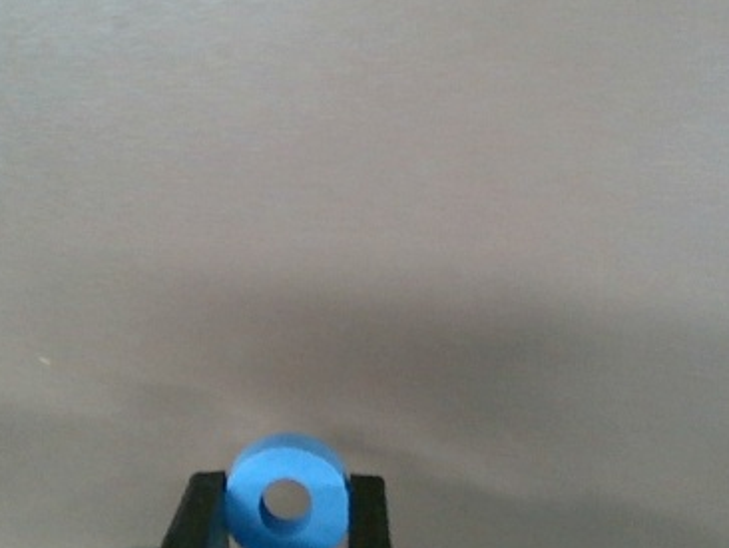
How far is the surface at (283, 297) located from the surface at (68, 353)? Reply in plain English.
Straight-line distance, the surface at (283, 297) to the surface at (68, 353): 55 mm.

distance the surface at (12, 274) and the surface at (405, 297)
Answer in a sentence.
The straight-line distance between the surface at (12, 274) and the surface at (405, 297) is 97 mm.

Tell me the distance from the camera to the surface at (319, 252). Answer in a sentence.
As far as I can tell, the surface at (319, 252) is 191 mm from the camera.

